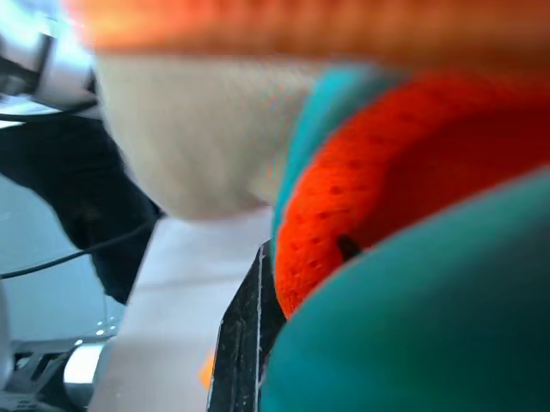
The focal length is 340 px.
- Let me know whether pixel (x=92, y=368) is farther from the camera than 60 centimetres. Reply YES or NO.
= NO
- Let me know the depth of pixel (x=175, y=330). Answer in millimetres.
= 290
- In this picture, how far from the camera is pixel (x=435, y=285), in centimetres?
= 6.3
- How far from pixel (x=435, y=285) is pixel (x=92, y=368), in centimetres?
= 37.5
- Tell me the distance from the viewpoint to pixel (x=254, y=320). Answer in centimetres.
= 6.8
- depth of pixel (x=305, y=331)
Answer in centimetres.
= 6.5
